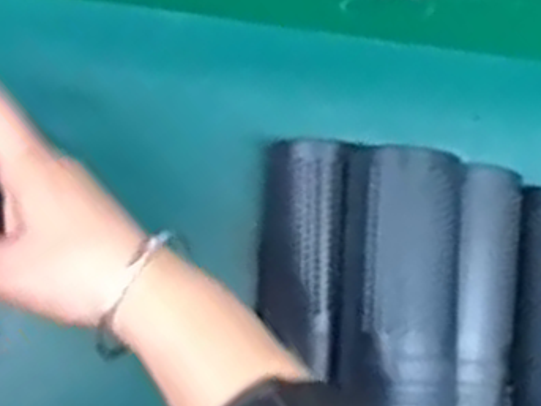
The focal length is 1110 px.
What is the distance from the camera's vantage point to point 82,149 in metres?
0.60

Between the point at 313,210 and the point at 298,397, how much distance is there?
0.546 ft

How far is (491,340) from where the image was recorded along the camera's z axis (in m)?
0.56

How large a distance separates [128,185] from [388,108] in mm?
152

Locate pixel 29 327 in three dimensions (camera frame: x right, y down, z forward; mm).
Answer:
(-130, 67, 595)

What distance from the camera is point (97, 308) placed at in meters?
0.45

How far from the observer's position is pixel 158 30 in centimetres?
61.4

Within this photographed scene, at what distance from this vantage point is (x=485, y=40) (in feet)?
2.10

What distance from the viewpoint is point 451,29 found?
2.092ft

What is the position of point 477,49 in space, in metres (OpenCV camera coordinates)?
(0.118, -0.088, 0.639)

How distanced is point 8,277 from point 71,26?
0.20 m

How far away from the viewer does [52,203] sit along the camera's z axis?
1.541ft

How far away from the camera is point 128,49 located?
606mm

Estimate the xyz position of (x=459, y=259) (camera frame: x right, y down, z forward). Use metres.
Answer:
(0.092, 0.027, 0.549)

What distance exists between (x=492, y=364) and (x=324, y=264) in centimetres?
9.6

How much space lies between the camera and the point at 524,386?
0.56 metres
